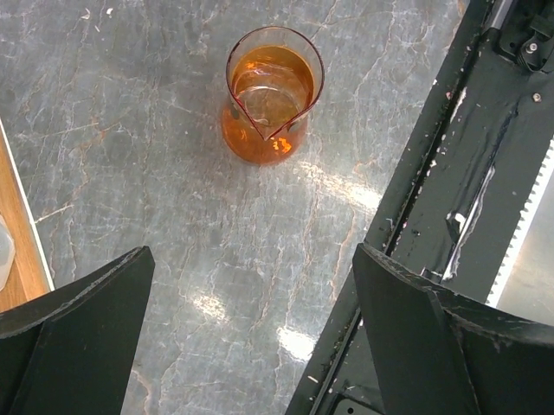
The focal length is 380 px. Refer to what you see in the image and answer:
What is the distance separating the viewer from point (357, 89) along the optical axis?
413mm

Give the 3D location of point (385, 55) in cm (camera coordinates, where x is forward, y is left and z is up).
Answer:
(41.9, -11.9, 16.8)

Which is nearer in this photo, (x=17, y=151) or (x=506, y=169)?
(x=17, y=151)

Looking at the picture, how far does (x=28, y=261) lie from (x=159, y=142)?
0.176 m

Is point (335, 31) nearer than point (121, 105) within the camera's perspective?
No

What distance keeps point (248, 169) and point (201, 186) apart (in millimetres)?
53

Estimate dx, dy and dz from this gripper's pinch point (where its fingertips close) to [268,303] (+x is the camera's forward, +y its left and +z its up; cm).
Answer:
(24.0, -0.1, -8.0)

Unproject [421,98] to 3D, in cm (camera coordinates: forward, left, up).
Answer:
(42.0, -15.9, 12.1)

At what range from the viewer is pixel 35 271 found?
355mm

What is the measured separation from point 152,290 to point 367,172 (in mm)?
258

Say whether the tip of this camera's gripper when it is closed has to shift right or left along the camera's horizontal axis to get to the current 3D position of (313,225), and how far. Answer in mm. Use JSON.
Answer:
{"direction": "right", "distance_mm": 48}

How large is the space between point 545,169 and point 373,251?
394 millimetres

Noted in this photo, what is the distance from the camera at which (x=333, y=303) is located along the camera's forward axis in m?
0.396

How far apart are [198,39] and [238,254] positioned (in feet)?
0.771

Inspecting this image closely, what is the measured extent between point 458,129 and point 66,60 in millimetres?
430

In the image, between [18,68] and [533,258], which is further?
[533,258]

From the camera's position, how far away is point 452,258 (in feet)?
1.336

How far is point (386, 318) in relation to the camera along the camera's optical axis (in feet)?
0.378

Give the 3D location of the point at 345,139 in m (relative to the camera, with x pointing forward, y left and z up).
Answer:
(0.408, -0.074, 0.073)

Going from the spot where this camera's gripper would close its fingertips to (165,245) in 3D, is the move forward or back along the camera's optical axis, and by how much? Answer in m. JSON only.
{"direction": "forward", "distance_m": 0.232}

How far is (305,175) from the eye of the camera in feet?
1.315

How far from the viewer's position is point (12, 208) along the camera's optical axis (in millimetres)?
355

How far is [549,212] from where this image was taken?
42.3 centimetres

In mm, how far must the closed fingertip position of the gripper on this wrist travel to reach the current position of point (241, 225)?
243

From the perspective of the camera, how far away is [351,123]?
0.410 meters
